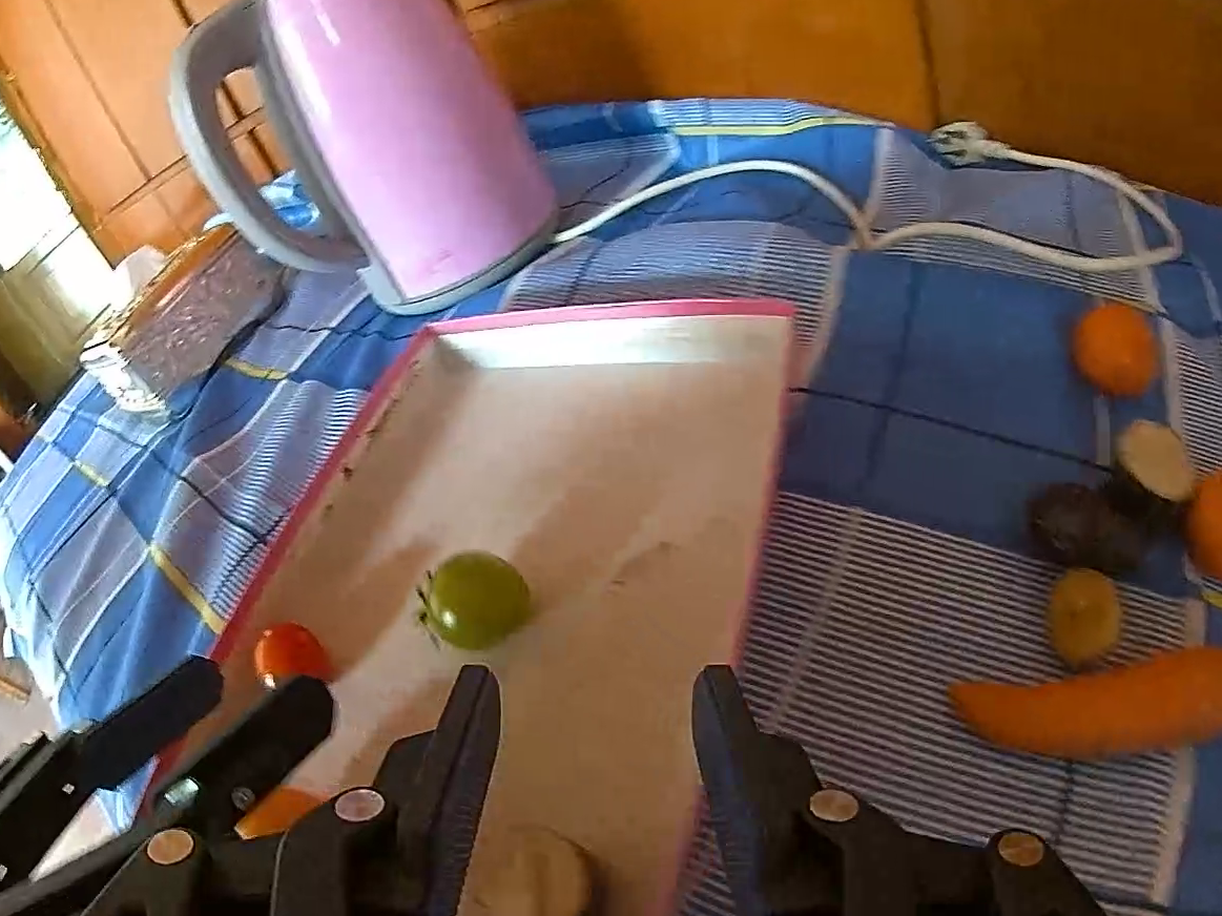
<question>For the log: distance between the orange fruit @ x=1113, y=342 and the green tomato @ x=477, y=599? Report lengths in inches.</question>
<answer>10.2 in</answer>
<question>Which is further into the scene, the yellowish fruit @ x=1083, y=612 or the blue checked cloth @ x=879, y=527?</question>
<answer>the blue checked cloth</answer>
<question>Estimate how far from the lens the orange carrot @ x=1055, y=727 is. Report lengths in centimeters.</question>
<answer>13.2 cm</answer>
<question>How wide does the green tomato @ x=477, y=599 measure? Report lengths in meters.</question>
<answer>0.034 m</answer>
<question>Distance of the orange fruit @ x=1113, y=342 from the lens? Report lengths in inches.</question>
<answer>7.4 in</answer>
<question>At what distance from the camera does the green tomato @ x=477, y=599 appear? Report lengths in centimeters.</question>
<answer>19.8 cm</answer>
